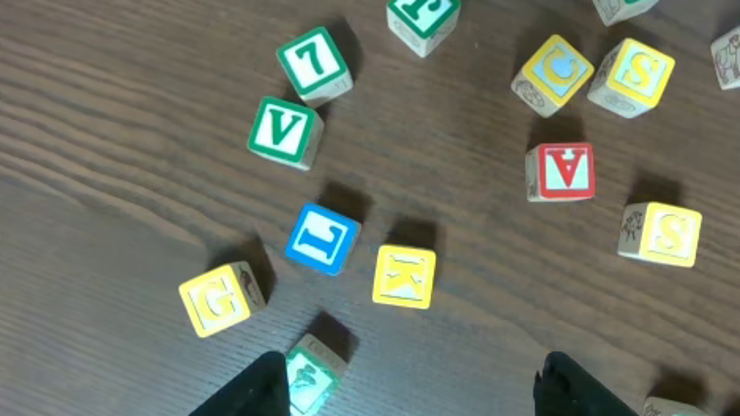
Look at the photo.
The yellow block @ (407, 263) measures 29 mm across.
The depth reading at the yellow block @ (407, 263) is 266 mm.
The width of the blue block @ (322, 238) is 30 mm.
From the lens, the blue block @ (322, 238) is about 266 mm away.
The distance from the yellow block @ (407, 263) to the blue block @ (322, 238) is 46 mm.
